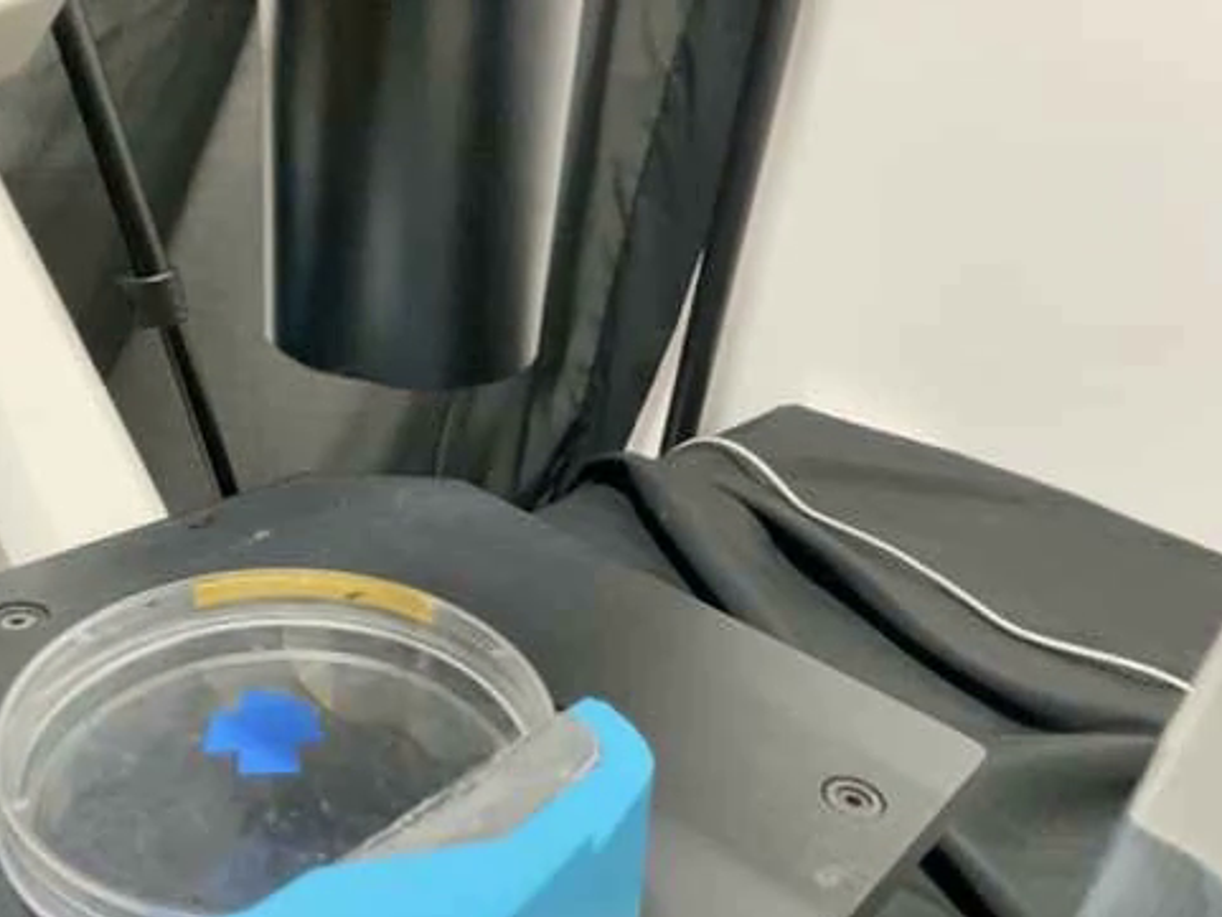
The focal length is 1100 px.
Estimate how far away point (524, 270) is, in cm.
17.4
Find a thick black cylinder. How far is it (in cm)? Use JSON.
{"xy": [415, 113], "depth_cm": 15.4}
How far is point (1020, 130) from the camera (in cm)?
81.6
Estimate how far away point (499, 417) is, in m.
1.148
